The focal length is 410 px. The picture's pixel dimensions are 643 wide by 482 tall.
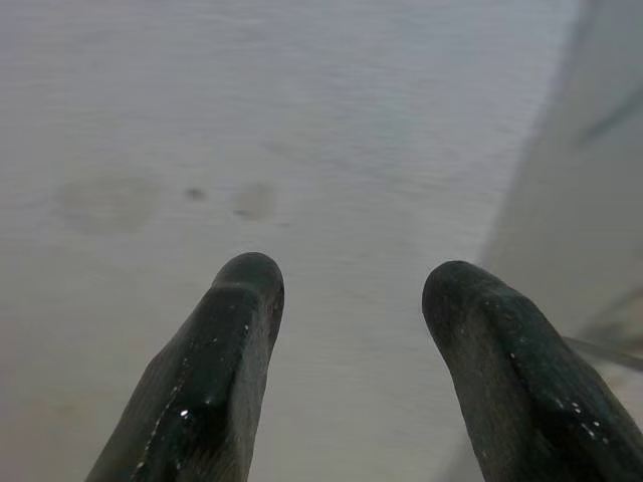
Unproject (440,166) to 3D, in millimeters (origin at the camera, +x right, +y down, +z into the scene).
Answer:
(63, -43, 225)

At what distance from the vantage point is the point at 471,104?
0.212 metres

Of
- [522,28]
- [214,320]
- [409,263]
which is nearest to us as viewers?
[214,320]

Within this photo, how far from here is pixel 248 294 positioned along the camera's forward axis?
75 mm

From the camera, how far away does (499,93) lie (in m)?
0.208

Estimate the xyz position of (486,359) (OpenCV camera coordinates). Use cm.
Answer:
(2.8, 2.0, 7.2)

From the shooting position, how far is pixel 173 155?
249mm

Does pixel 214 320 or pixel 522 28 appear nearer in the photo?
pixel 214 320

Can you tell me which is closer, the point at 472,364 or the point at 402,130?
the point at 472,364

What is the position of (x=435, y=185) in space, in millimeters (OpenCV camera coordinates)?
(62, -33, 229)

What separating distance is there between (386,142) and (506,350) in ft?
0.576

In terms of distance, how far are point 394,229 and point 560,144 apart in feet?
0.322

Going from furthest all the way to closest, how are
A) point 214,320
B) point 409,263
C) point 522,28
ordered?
point 409,263 → point 522,28 → point 214,320

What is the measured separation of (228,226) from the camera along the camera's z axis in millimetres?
259

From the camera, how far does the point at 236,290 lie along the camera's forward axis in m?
0.075

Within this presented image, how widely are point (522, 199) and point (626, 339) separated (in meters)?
0.107

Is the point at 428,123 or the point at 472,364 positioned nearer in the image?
the point at 472,364

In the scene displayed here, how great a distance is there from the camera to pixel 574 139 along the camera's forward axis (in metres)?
0.209

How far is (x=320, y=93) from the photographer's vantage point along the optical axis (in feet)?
0.727

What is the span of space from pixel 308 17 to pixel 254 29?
30mm

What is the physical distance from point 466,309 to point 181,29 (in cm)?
22.2

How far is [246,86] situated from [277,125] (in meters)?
0.027

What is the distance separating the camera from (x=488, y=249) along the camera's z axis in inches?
9.29
